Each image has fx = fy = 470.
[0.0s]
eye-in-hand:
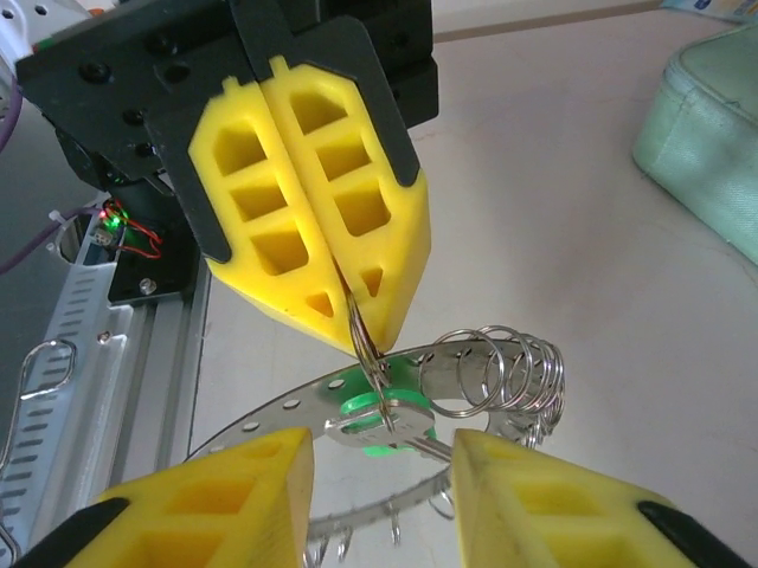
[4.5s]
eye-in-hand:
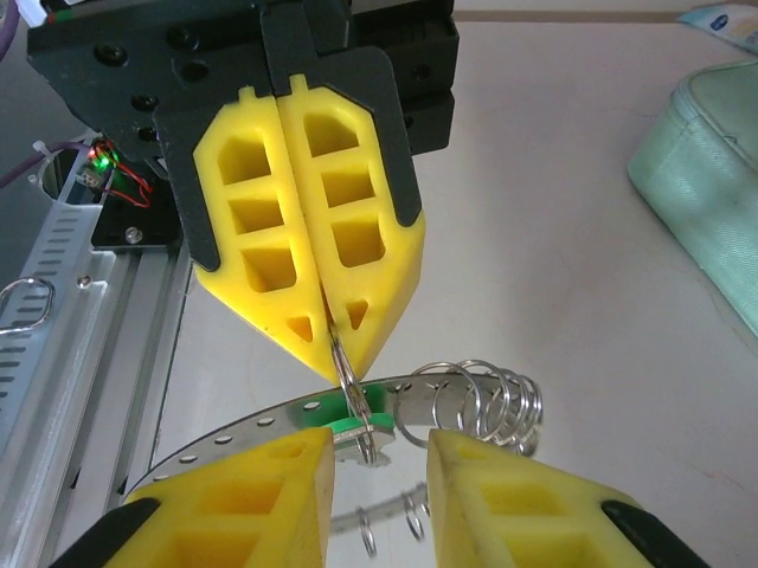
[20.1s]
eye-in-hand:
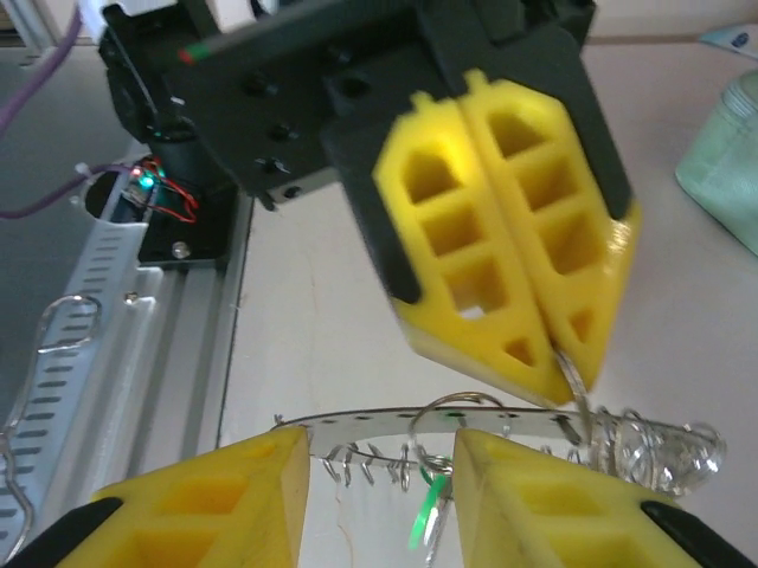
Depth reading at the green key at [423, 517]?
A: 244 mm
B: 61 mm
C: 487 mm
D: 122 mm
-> A
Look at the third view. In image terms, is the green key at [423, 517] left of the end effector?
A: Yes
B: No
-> B
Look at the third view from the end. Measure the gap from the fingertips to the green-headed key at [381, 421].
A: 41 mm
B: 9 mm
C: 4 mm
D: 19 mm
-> D
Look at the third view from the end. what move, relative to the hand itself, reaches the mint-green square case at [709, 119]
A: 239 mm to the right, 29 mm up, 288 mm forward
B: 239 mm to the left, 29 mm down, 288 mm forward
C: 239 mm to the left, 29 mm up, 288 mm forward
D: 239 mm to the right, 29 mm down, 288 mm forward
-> A
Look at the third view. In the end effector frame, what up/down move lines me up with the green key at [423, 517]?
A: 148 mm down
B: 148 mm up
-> A
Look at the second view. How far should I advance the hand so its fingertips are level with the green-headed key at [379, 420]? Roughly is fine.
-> 15 mm
